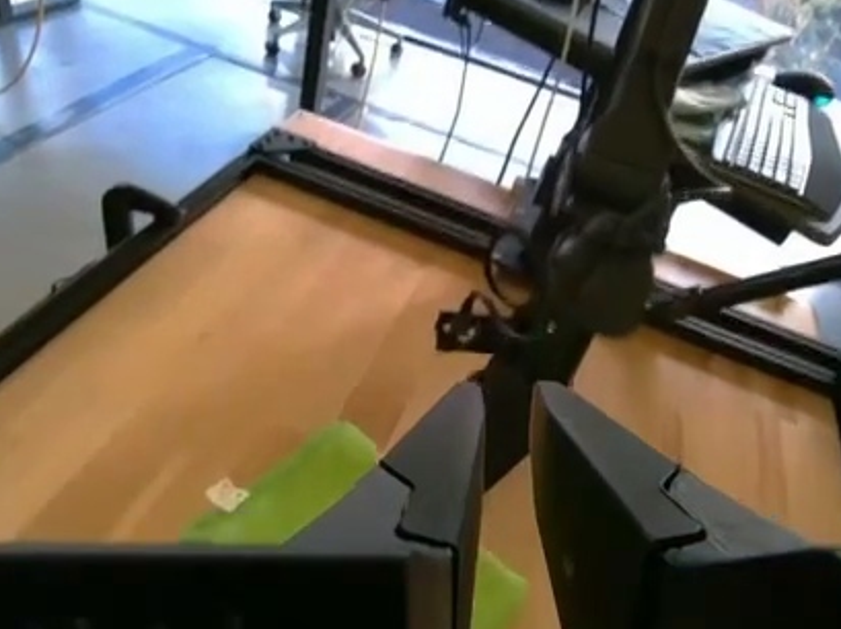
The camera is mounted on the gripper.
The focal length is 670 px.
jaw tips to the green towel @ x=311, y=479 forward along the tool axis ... 0.33 metres
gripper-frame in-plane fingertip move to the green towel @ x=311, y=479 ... 0.12 metres left, then 0.24 metres down
